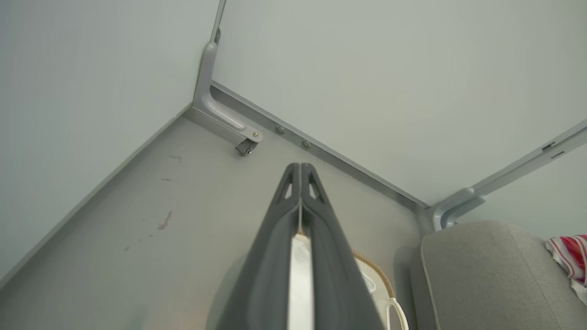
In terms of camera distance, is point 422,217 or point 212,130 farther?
point 422,217

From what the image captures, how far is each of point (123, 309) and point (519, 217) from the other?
1.253 m

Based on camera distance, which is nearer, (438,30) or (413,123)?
(438,30)

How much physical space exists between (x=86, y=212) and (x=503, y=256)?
0.852m

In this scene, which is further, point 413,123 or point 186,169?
point 413,123

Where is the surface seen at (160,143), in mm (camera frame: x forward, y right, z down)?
(562, -346, -31)

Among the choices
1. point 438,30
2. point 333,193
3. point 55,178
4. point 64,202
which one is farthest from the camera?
point 333,193

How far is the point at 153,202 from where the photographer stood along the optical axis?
47.2 centimetres

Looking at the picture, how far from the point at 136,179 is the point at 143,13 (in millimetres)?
357

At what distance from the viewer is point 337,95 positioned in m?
0.645

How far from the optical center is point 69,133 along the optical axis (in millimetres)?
251

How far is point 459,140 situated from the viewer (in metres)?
0.667

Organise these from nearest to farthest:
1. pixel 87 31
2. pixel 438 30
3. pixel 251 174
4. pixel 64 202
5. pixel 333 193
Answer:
pixel 87 31 → pixel 64 202 → pixel 438 30 → pixel 251 174 → pixel 333 193

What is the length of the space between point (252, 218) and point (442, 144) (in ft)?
1.997

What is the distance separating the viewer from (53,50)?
183 millimetres

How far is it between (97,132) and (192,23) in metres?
0.236

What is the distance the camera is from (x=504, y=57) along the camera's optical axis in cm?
50.4

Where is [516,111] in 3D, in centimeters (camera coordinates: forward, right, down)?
(57.8, 59.6, -12.0)

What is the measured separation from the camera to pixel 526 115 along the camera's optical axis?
57.9 cm

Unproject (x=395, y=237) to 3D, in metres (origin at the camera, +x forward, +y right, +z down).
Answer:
(0.780, 0.354, 0.288)

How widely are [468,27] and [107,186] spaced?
2.791 feet

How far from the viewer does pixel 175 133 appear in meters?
0.605

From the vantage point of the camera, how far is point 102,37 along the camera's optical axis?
227 mm
